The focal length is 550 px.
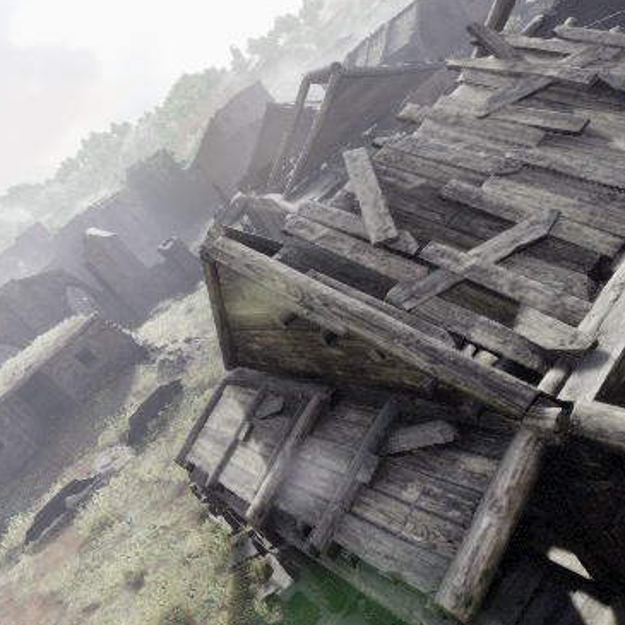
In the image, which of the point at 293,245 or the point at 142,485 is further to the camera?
the point at 142,485

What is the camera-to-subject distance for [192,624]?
11.5 metres

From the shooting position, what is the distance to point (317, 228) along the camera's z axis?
8808 mm

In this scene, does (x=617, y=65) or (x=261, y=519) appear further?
(x=617, y=65)

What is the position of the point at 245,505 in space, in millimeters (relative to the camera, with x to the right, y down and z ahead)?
(-1245, 3593, 9704)

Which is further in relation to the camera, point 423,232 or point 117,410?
point 117,410

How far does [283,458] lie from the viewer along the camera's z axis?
352 inches

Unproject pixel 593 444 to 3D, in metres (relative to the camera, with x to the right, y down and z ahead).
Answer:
(2.83, 1.36, 5.61)

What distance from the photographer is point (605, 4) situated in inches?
649

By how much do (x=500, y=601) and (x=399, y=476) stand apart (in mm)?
2754

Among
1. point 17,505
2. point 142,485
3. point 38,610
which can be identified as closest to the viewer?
point 38,610

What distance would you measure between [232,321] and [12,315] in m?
25.4

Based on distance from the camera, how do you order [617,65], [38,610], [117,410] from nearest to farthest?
[617,65]
[38,610]
[117,410]

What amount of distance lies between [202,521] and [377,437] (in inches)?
359

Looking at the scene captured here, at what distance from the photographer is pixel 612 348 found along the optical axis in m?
6.15

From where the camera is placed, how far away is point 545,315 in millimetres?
6798

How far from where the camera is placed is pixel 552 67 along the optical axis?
9953mm

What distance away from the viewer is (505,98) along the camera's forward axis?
972 cm

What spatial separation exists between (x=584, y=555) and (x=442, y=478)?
85.2 inches

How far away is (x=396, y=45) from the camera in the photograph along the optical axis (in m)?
39.3

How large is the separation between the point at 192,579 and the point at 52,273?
24908 mm

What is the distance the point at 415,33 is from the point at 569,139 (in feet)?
108

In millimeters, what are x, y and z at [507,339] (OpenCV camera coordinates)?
(2348, 371, 6805)
